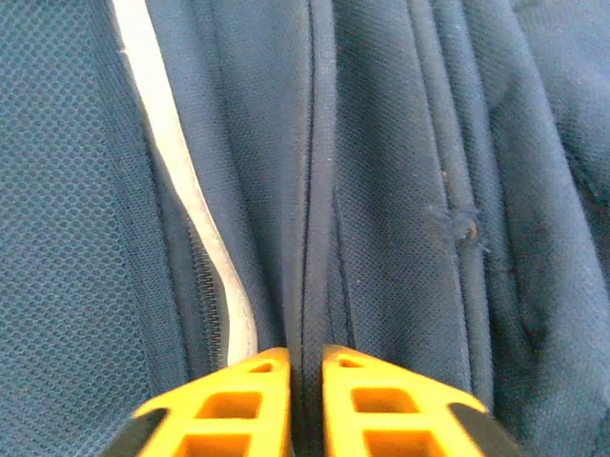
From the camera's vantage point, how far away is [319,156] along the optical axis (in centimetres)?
7.7

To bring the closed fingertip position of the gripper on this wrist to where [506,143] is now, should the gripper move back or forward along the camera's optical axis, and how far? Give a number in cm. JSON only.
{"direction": "forward", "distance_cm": 2.4}

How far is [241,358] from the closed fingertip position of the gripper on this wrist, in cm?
1.7

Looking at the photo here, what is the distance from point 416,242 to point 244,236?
0.158 ft

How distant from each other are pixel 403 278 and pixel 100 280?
0.082 m

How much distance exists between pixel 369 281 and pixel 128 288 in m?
0.065

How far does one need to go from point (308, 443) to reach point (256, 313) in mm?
32

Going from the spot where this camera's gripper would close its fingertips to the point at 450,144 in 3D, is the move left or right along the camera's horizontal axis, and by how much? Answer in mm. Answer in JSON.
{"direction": "right", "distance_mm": 41}

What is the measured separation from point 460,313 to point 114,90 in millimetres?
111

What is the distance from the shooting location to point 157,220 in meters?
0.099

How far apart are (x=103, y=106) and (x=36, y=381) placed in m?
0.071

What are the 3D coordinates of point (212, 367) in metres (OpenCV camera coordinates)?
(-0.025, 0.039, 0.102)

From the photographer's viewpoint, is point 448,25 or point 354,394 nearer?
point 354,394

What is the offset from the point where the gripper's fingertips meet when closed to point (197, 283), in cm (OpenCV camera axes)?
(-2.9, -1.9, 0.6)

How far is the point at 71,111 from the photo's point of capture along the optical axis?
0.094 m

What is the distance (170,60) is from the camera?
9.2 centimetres

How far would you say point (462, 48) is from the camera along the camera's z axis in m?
0.113

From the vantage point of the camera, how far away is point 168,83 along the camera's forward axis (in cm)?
9.1

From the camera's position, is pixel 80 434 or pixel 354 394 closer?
pixel 354 394

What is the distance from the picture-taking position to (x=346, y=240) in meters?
0.104

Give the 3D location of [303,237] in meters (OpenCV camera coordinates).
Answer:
(0.001, 0.002, 0.077)

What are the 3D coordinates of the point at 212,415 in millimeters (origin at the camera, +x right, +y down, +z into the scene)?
(-17, 36, 69)

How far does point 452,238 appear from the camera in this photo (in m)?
0.102

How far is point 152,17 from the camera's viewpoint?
0.091m

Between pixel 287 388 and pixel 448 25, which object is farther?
pixel 448 25
